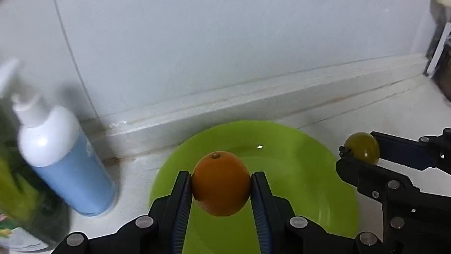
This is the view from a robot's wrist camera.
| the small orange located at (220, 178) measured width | 1.1 inches. |
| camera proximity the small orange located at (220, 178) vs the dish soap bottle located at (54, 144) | The small orange. |
